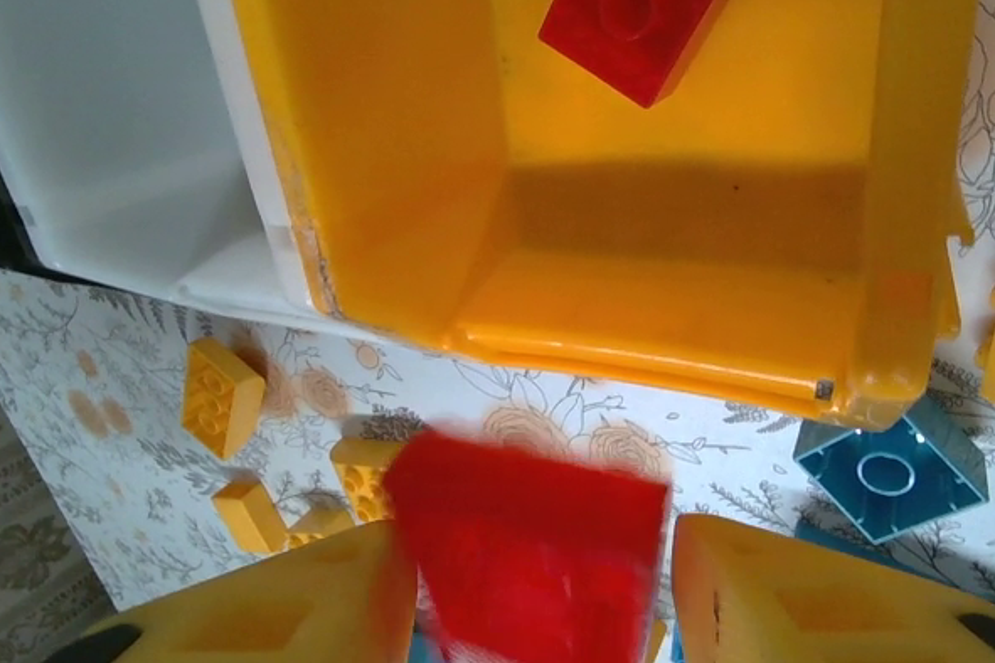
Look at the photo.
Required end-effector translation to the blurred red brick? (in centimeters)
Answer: 0.2cm left, 0.1cm down and 0.1cm back.
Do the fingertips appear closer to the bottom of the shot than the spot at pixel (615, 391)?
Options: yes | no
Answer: yes
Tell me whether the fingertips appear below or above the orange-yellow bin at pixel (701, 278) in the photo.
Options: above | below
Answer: below
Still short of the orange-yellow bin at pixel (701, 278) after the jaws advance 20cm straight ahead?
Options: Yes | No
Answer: No
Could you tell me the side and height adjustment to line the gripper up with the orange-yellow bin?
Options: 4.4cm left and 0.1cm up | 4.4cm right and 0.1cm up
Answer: 4.4cm right and 0.1cm up
